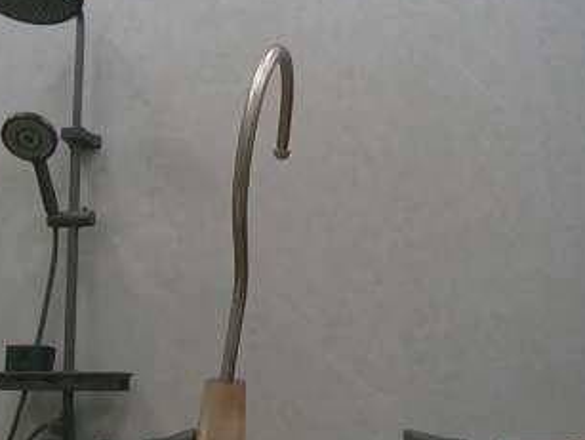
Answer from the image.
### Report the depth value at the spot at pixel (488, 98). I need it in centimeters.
166.4 cm.

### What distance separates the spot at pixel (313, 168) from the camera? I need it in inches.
66.5 in.

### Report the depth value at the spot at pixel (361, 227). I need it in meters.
1.648 m.

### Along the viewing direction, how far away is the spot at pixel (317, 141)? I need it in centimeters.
169.9 cm.

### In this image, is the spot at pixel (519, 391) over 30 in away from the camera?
Yes.

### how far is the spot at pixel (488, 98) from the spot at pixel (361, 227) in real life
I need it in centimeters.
39.5 cm.

